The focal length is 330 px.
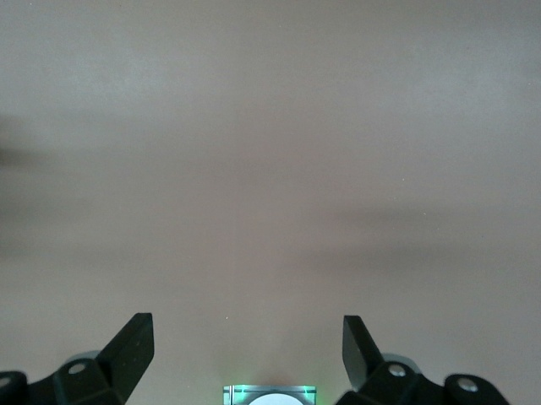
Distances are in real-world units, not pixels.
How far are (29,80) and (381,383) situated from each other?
2.186ft

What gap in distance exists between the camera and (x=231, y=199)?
0.59m

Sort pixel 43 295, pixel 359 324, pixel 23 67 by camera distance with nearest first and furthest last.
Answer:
pixel 359 324, pixel 23 67, pixel 43 295

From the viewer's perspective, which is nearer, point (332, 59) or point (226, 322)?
point (332, 59)

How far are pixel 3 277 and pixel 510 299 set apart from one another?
3.238 ft

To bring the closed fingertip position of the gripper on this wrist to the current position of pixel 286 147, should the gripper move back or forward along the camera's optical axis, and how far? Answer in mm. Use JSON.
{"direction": "forward", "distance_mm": 408}

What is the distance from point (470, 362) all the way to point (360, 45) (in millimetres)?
671

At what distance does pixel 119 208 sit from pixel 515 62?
0.73 meters

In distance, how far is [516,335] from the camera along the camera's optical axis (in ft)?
2.20

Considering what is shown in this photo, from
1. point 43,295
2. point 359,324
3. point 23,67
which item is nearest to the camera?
point 359,324

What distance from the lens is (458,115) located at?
0.57 m

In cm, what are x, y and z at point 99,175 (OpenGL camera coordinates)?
(-30.5, 4.9, -57.2)

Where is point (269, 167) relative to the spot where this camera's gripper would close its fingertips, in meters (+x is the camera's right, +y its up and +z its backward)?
(0.005, 0.124, -0.415)

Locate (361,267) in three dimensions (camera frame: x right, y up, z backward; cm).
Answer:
(17.0, -12.3, -62.8)

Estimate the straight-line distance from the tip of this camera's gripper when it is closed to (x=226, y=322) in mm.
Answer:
519

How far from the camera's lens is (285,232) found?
607 mm

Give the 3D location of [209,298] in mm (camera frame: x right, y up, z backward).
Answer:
(-123, -183, -632)

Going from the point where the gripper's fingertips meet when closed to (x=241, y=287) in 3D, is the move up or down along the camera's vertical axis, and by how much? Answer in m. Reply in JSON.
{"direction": "down", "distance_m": 0.101}

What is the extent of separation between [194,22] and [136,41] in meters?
0.10

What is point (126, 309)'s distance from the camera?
2.073 ft

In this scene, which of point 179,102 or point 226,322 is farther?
point 226,322

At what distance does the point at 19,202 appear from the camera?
578 mm

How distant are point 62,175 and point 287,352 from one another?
0.54 m

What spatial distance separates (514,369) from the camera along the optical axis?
2.263ft

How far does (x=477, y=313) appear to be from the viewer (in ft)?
2.16

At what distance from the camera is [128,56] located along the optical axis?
0.53m
